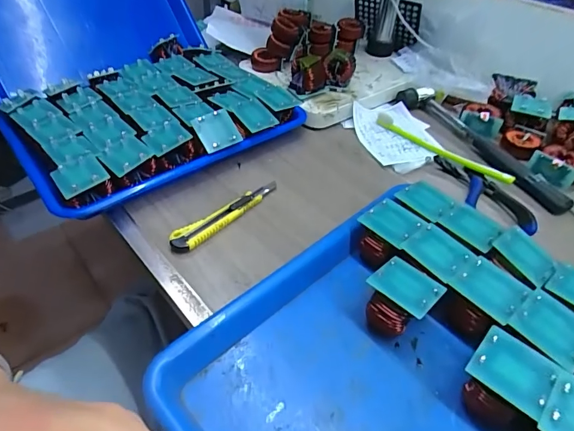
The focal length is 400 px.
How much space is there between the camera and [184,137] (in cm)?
43.3

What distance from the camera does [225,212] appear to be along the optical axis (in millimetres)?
418

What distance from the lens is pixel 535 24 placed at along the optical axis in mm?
597

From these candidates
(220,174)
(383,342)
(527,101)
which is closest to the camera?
(383,342)

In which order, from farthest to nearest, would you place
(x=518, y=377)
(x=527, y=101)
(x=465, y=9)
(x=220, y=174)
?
1. (x=465, y=9)
2. (x=527, y=101)
3. (x=220, y=174)
4. (x=518, y=377)

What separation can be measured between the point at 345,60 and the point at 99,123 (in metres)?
0.339

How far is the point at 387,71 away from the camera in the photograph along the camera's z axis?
0.653m

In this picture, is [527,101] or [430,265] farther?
[527,101]

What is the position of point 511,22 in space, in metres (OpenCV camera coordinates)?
(0.327, -0.284, 0.613)

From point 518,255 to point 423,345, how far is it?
11.0cm

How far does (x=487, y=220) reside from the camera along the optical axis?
0.375 m

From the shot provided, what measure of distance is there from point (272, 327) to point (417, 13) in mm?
587

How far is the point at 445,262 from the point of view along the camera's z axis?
33.8cm

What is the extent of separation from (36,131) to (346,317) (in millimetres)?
387

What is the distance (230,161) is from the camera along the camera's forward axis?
0.494m

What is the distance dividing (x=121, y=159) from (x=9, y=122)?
176 millimetres

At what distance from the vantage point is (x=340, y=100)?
57.2 centimetres

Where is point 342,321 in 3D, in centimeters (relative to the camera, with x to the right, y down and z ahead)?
(4.6, 8.9, 34.1)

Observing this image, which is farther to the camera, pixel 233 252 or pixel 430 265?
pixel 233 252

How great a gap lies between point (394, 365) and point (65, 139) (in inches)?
15.60

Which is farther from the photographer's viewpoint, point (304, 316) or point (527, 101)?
point (527, 101)

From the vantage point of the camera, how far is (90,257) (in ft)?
4.859

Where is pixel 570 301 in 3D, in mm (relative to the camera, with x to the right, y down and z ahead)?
(212, 65, 318)
